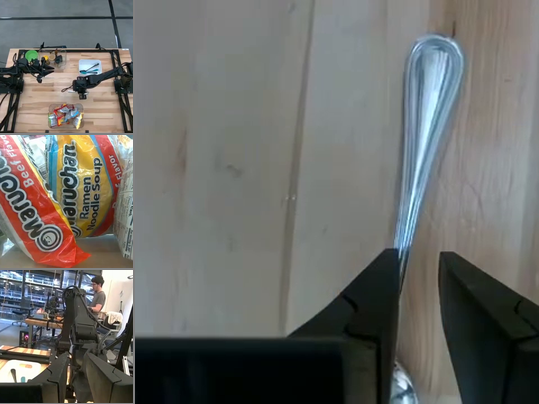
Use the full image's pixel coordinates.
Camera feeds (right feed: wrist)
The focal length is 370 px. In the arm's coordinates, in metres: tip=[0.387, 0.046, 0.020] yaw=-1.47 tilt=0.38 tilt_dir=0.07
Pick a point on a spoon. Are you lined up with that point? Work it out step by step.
Spoon: pixel (427, 146)
Where the gripper would land: (413, 255)
Error right in the picture ≈ 0.005 m
Error up in the picture ≈ 0.042 m
Picture right, in the arm's axes = (cos(yaw), sin(yaw)) = (cos(-1.47), sin(-1.47)) = (0.101, -0.995)
Picture up, in the arm's axes = (-sin(yaw), cos(yaw)) = (0.995, 0.101)
Move = error right × picture right + error up × picture up = 0.005 × (0.101, -0.995) + 0.042 × (0.995, 0.101) = (0.042, -0.001) m
New position = tip + move = (0.387, 0.046) + (0.042, -0.001) = (0.429, 0.045) m
Distance to move = √(0.042² + (-0.001)²) = 0.042 m
Lined up (within 0.02 m)? 0.042 ≥ 0.02, so no
